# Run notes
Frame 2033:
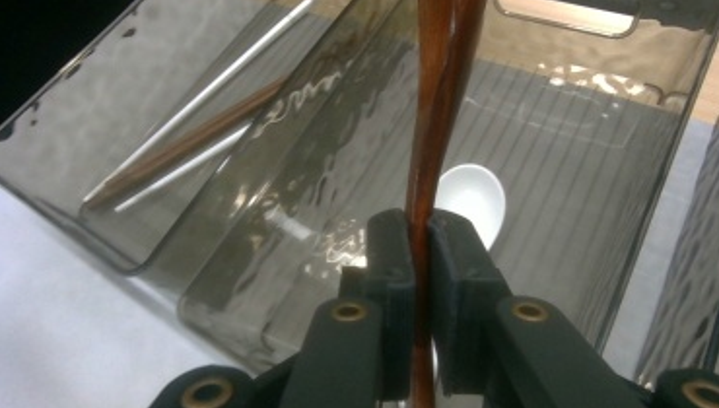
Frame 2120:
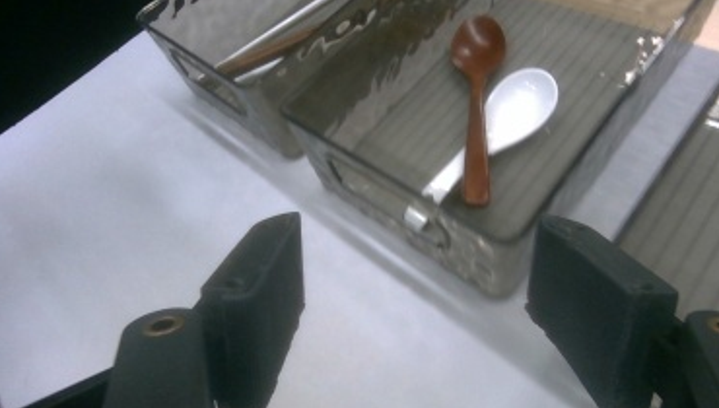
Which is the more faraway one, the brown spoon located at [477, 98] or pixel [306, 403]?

The brown spoon located at [477, 98].

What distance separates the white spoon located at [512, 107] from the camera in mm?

Approximately 276 mm.

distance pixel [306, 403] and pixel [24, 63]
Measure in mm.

Approximately 481 mm.

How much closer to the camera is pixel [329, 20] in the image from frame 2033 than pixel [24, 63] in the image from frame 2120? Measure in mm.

110 mm.

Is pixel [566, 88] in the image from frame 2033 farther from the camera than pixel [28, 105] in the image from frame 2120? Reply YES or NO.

NO.

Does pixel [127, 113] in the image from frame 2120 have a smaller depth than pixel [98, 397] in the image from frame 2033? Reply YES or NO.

NO.

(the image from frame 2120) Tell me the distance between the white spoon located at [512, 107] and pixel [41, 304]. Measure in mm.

Approximately 357 mm.

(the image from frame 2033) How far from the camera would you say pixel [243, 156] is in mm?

Approximately 218 mm.

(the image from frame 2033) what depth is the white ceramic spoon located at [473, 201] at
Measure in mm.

Approximately 232 mm.

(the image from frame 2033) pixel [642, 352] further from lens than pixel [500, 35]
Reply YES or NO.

NO.

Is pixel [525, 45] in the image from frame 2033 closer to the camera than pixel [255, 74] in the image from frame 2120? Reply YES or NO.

YES.

